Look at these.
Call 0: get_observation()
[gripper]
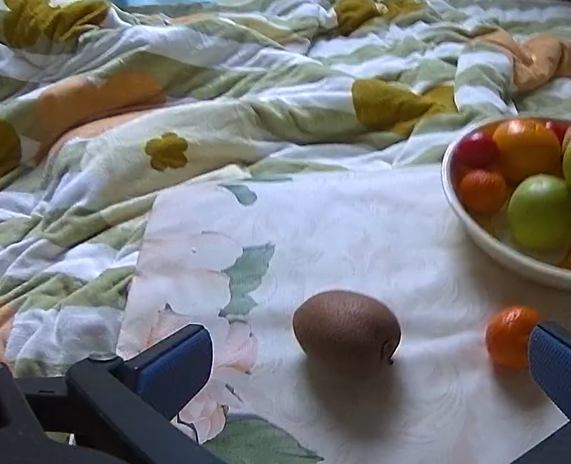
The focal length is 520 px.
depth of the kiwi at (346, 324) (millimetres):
279
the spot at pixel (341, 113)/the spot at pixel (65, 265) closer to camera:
spot at pixel (65, 265)
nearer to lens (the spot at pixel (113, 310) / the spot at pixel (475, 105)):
spot at pixel (113, 310)
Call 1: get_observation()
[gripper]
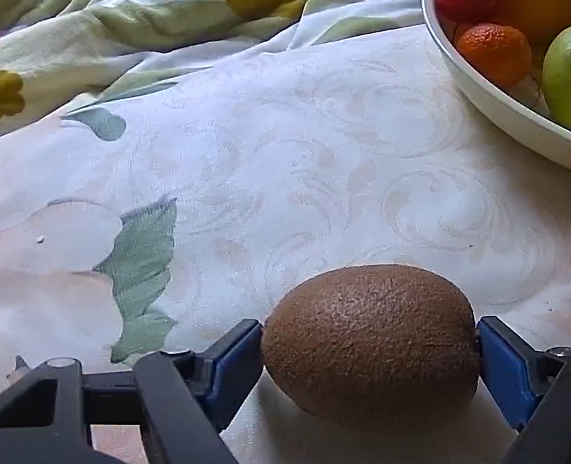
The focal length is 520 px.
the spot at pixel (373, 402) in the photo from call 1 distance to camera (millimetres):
123
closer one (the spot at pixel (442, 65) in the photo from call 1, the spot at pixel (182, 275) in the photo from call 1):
spot at pixel (182, 275) in the photo from call 1
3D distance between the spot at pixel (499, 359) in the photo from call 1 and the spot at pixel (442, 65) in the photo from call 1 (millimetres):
187
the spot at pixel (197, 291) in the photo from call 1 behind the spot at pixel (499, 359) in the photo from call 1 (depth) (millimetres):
73
